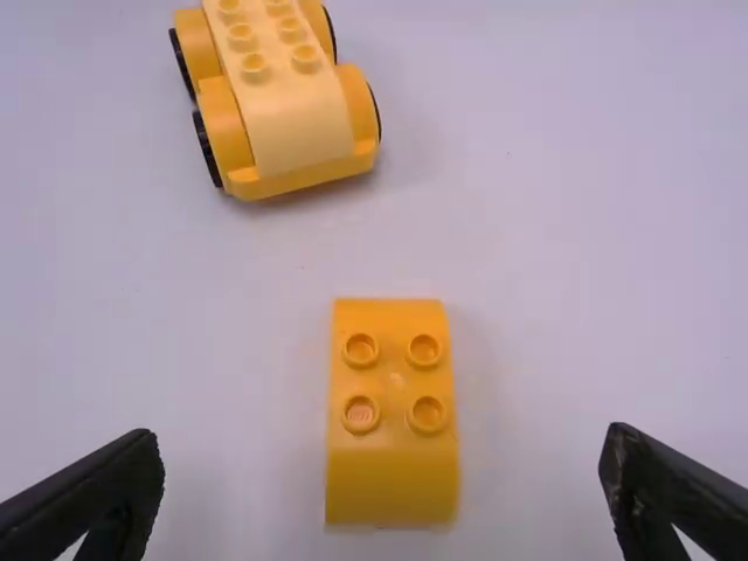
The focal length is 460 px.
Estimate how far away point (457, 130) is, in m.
0.191
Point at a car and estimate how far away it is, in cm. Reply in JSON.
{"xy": [282, 95], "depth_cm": 13.9}
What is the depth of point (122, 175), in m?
0.169
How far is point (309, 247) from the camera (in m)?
0.158
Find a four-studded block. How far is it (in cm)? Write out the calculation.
Position in the image: (394, 411)
Opposite edges: (392, 299), (392, 526)
Size in the image = 526 - 299 = 227 px
Physical size: about 5.7 cm
Depth = focal length * physical size / size in the image = 460 * 5.7 / 227 = 11.6 cm
